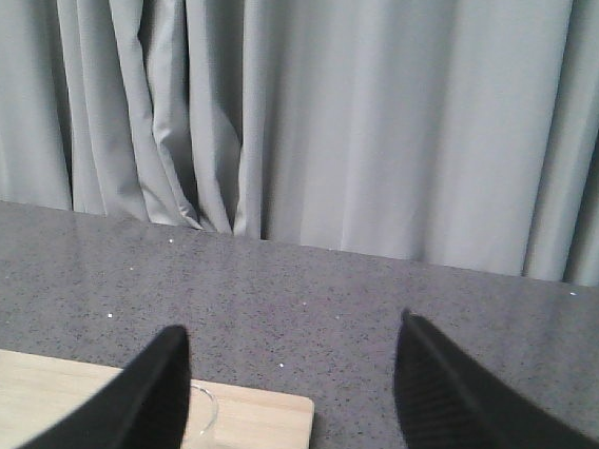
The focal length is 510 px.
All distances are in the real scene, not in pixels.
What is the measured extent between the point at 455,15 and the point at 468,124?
12.7cm

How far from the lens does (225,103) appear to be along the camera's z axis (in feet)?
2.170

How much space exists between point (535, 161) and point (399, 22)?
0.227 metres

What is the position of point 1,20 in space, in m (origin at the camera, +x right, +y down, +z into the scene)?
(-0.388, -0.266, 0.671)

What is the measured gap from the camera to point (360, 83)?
0.618 metres

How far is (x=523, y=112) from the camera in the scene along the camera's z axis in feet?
1.949

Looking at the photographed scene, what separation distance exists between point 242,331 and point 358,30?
0.363 meters

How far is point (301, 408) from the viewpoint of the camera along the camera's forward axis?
0.396m

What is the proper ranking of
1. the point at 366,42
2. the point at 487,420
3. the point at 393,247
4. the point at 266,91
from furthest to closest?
1. the point at 393,247
2. the point at 266,91
3. the point at 366,42
4. the point at 487,420

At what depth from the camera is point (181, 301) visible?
56.0 cm

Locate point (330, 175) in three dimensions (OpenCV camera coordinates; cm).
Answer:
(4.2, -6.6, 68.9)

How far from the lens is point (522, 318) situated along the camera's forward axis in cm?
57.6

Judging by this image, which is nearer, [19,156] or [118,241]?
[118,241]

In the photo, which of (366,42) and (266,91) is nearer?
(366,42)

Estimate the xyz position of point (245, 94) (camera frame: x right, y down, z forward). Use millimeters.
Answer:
(-68, -163, 644)

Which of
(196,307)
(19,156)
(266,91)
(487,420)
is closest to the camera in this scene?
(487,420)

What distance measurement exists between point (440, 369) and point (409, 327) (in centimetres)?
1.9

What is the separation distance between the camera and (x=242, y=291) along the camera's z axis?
58.8 centimetres

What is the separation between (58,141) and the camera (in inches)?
29.26

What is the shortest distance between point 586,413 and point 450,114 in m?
0.356

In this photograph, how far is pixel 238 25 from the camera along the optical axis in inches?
24.96

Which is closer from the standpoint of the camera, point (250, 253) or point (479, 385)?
point (479, 385)

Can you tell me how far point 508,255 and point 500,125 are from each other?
16.8cm
